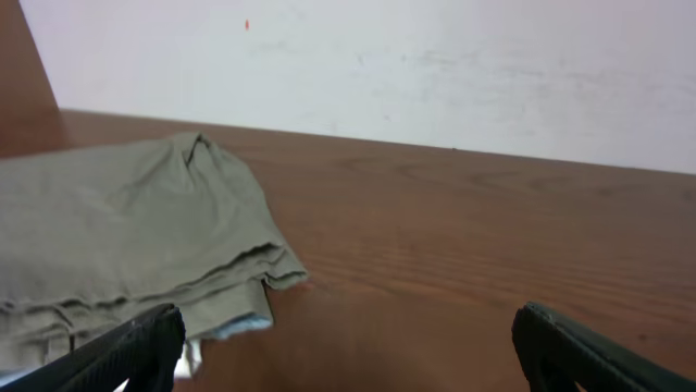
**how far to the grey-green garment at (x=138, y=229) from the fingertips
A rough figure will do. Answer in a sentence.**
Right now, the grey-green garment at (x=138, y=229) is 261 millimetres from the gripper tips.

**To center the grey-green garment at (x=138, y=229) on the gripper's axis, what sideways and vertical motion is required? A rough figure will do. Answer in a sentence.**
In the gripper frame, pointing the fingers straight at the grey-green garment at (x=138, y=229) calls for a shift of 175 millimetres to the left and 79 millimetres down.

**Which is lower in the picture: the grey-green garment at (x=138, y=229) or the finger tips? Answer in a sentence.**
The finger tips are lower in the picture.

